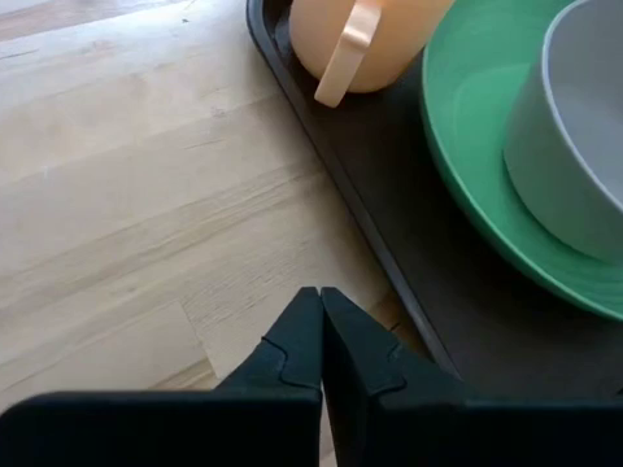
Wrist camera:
Prompt: From where the camera stands, is the spot at <17, 337> or the spot at <251, 47> closer?
Response: the spot at <17, 337>

Prompt: Which has the lower depth value, the spot at <592, 155> or the spot at <427, 73>?
Response: the spot at <427, 73>

Prompt: Give the depth of the spot at <221, 126> relative to the camera.
Response: 24.7cm

Prompt: Quick check: how far is the spot at <251, 47> from the spot at <414, 254>?
Response: 17.0cm

Prompt: Is the gap between the camera and the spot at <414, 254> smaller than 10cm? (Y/N)
Response: N

